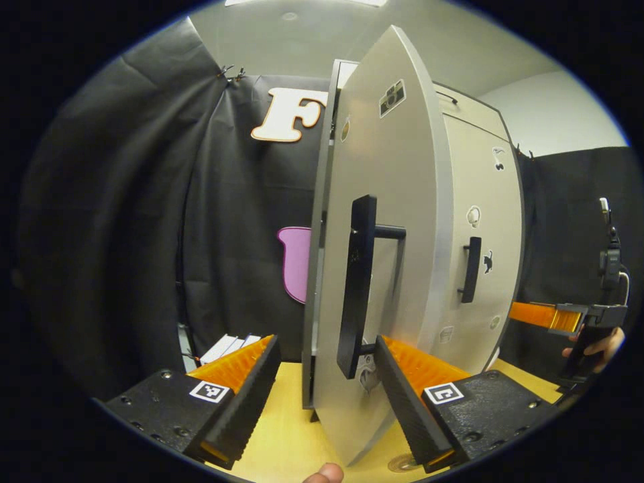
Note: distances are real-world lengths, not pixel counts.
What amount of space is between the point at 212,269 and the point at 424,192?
677 mm

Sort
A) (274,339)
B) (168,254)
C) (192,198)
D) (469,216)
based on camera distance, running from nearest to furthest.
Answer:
(274,339)
(469,216)
(168,254)
(192,198)

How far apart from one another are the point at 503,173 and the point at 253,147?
75.9cm

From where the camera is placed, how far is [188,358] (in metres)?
0.574

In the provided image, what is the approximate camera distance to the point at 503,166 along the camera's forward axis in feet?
1.173

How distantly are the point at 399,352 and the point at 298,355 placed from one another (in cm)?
73.6

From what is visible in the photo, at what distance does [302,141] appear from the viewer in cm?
66.6

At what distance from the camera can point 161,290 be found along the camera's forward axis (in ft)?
1.617

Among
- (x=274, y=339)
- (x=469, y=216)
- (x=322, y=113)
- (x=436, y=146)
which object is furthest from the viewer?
(x=322, y=113)

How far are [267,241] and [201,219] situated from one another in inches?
9.26

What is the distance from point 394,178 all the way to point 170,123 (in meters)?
0.642

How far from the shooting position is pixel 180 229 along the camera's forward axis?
566 millimetres

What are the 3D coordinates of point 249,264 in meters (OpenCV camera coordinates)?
(-0.237, 0.085, 0.665)

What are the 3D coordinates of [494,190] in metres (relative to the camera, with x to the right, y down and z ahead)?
(0.380, -0.131, 0.351)

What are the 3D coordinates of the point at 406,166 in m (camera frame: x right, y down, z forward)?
(0.064, -0.066, 0.147)

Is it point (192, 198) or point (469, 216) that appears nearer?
point (469, 216)

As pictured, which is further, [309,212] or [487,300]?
[309,212]

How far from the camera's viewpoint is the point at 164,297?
19.68 inches

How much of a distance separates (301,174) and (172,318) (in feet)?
2.246

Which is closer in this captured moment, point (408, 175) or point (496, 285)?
point (408, 175)

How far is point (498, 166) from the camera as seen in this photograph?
0.356 meters

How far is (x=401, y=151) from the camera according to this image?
153 mm

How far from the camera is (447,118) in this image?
1.151 feet
